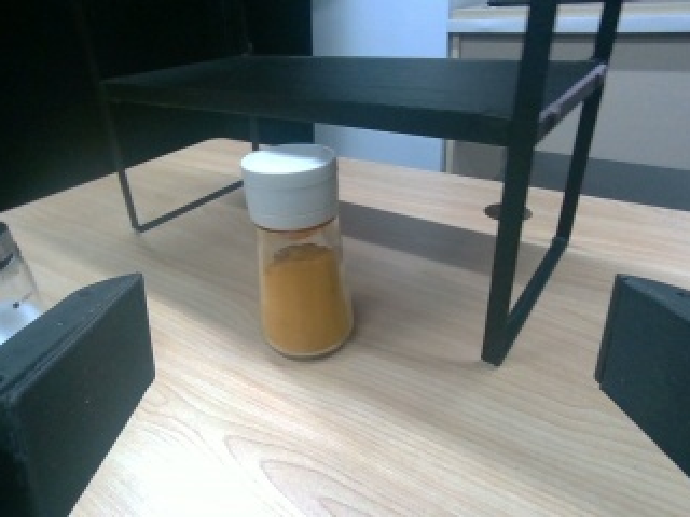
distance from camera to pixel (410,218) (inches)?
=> 23.2 in
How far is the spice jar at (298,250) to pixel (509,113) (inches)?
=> 6.3 in
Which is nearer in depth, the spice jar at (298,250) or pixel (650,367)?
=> pixel (650,367)
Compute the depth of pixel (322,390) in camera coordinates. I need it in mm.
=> 339 mm
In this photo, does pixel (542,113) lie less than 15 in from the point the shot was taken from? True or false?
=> true
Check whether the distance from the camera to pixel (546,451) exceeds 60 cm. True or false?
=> false
